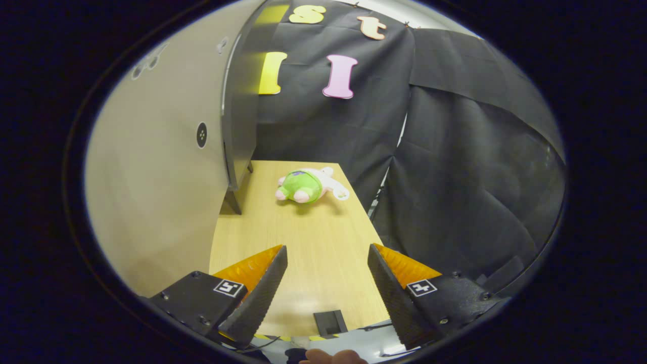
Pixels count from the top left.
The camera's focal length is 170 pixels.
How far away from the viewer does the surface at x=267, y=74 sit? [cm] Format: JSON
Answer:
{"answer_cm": 60.8}
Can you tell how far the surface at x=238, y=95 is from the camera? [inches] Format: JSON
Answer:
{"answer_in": 11.9}
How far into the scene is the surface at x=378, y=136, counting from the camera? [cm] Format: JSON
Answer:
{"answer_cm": 92.1}
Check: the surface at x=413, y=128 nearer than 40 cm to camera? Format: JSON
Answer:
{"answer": false}
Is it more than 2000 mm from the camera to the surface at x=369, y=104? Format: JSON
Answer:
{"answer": false}
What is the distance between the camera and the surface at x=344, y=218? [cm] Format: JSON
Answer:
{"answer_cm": 51.4}
